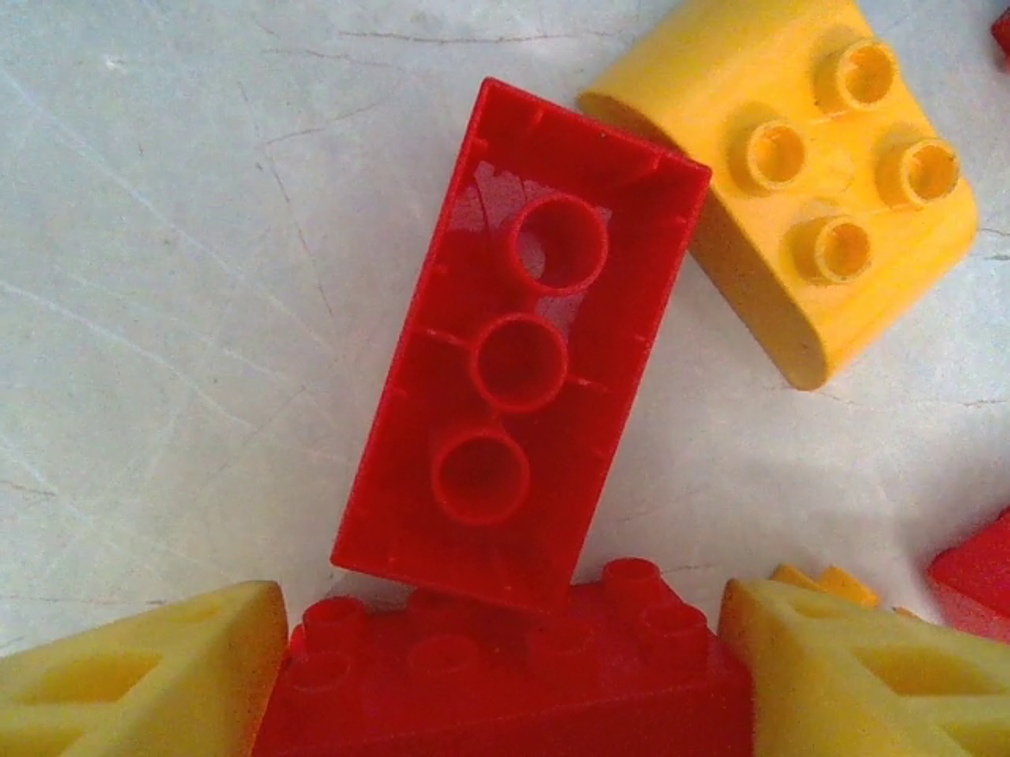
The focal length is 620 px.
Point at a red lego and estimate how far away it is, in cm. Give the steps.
Pixel: (565, 221)
Edges: (442, 591), (599, 123)
Span in pixels = sqrt((599 - 442)^2 + (591 - 123)^2) = 494 px
Physical span ≈ 6.4 cm
Depth = focal length * physical span / span in pixels = 620 * 6.4 / 494 = 8.0 cm
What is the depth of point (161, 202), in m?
0.091
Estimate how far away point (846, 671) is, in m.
0.064
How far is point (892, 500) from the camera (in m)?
0.116
